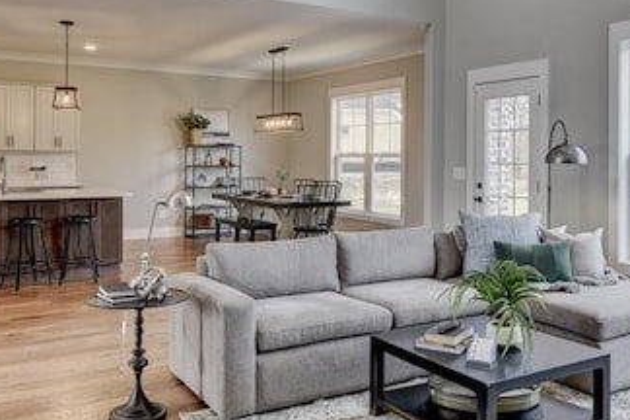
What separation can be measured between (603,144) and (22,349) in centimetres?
461

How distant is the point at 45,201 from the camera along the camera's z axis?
21.7 feet

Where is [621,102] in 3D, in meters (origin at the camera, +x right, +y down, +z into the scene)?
(2.44, -0.87, 5.07)

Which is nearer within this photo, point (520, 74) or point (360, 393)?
point (360, 393)

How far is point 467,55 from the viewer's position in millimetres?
6464

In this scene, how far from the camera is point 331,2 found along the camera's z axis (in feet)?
19.5

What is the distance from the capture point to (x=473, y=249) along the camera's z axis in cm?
449

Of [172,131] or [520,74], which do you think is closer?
[520,74]

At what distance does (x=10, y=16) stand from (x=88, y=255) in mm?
2627

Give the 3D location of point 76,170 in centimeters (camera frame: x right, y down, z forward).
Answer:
(-358, -62, 968)

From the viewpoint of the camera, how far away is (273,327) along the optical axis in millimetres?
3308

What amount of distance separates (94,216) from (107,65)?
3.68 m

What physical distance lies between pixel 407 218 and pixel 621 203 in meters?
3.91

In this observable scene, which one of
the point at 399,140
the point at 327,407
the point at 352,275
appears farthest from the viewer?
the point at 399,140

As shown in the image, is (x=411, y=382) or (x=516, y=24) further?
(x=516, y=24)

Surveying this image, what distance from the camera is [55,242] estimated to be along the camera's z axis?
267 inches

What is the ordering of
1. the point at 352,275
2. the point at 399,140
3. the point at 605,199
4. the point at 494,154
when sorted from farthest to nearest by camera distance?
the point at 399,140 → the point at 494,154 → the point at 605,199 → the point at 352,275

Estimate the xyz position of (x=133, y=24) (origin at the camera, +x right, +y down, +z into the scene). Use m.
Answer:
(-1.98, -2.03, 6.88)

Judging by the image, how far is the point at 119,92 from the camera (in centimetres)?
989

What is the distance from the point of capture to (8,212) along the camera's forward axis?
255 inches

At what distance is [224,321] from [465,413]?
118cm

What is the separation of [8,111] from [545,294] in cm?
773

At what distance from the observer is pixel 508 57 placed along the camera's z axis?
603 cm
